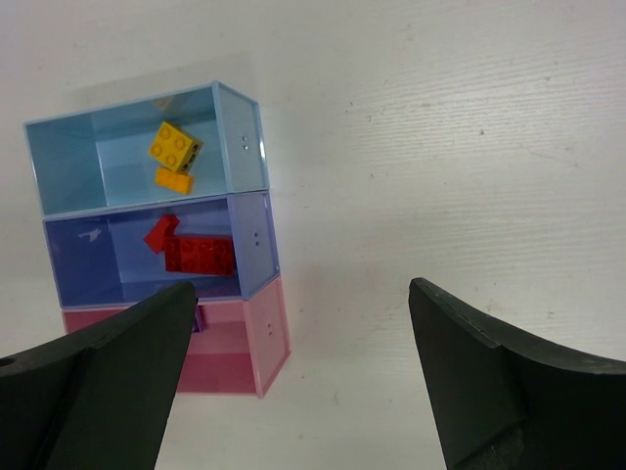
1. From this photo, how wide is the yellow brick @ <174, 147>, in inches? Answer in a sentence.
In reality, the yellow brick @ <174, 147> is 1.4 inches wide.
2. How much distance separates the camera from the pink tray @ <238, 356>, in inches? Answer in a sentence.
The distance between the camera and the pink tray @ <238, 356> comes out to 13.7 inches.
